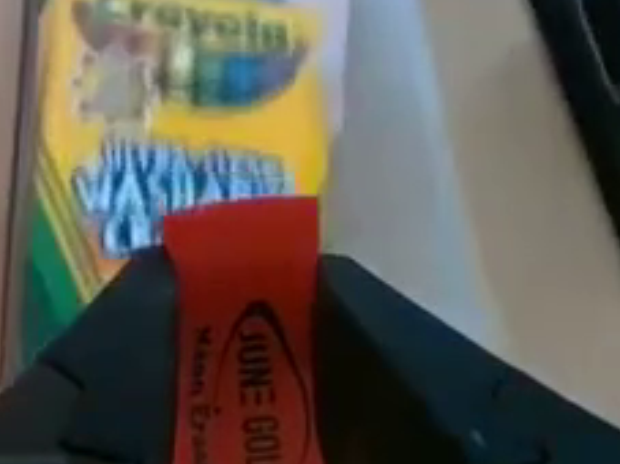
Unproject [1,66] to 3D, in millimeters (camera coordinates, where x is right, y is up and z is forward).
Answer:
(-90, 48, 245)

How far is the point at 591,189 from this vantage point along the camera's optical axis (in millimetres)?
301

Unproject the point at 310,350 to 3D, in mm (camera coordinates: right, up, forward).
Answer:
(0, -13, 100)

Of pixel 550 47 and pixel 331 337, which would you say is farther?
pixel 550 47

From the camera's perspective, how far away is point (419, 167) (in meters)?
0.277

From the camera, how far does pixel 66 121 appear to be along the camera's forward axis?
0.197 metres

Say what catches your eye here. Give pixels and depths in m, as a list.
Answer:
- tiny red block [247, 383]: 0.104 m

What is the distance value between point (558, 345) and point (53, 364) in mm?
223

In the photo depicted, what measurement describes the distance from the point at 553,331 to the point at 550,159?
0.058 m

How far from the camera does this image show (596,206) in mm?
299

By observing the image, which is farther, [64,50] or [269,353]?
[64,50]

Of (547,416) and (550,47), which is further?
(550,47)

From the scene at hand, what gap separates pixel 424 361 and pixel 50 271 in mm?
129

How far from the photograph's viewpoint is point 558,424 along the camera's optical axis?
2.73 inches

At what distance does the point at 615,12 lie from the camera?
29.1cm

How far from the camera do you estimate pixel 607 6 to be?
29.4 cm

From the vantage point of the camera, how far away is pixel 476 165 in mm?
291
